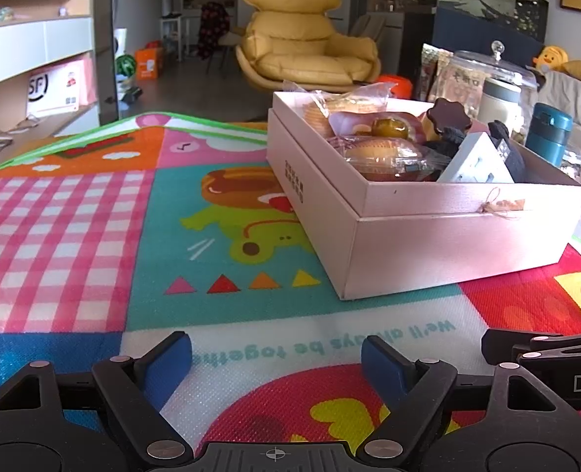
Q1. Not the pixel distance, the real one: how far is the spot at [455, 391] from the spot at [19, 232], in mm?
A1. Around 276mm, point to point.

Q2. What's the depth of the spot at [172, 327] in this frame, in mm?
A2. 165mm.

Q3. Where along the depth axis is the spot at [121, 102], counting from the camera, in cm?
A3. 244.6cm from the camera.

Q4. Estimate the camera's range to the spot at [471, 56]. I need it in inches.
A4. I'd say 26.6in.

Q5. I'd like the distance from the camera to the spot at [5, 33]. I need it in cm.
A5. Its depth is about 82.5cm.

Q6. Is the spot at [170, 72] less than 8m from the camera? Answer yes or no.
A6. yes

